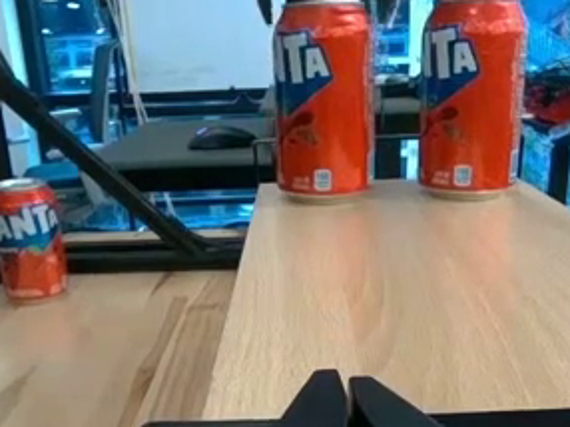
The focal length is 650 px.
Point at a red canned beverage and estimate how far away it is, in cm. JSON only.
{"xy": [321, 44], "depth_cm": 39.0}
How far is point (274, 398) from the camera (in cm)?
19.2
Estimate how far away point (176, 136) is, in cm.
139.4
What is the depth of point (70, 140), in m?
0.721
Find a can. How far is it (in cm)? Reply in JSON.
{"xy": [477, 30], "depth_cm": 38.2}
